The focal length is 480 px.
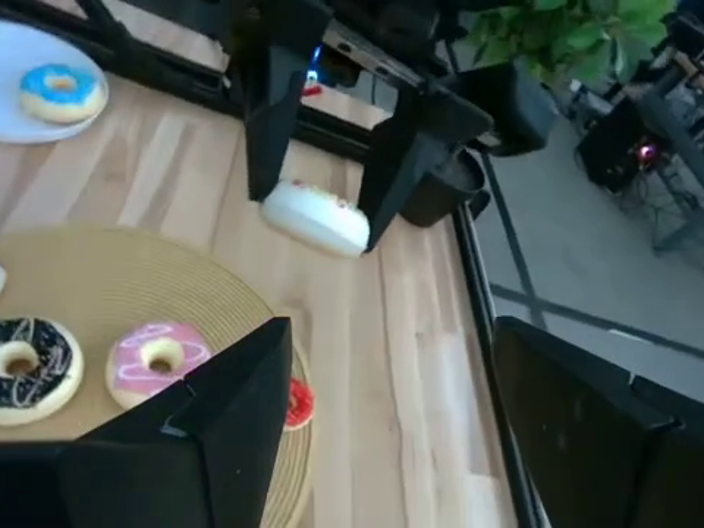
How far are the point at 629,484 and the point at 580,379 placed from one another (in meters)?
0.017

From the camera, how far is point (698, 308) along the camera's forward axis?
9.481 ft

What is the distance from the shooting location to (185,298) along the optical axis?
18.56 inches

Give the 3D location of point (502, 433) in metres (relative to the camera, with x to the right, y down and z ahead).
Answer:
(0.170, 0.191, 0.535)

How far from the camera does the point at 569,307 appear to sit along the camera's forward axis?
231.1 cm

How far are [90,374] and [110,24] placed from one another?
17.59 inches

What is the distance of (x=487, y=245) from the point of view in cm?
233.0

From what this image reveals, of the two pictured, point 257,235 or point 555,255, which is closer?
point 257,235

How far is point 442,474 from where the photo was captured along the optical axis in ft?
1.566

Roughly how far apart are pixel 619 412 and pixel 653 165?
4.068 metres

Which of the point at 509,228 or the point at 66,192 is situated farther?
the point at 509,228

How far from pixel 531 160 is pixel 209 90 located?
2978 millimetres

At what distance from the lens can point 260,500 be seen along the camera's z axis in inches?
3.14

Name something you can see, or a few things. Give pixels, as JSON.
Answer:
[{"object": "tiny red donut", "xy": [295, 404]}]

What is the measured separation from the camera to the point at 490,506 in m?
0.477

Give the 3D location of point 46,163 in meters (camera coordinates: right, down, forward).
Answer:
(-0.320, -0.105, 0.499)

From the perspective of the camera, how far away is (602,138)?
360.5cm

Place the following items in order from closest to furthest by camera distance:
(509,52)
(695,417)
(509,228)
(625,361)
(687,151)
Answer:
(695,417), (509,52), (625,361), (509,228), (687,151)
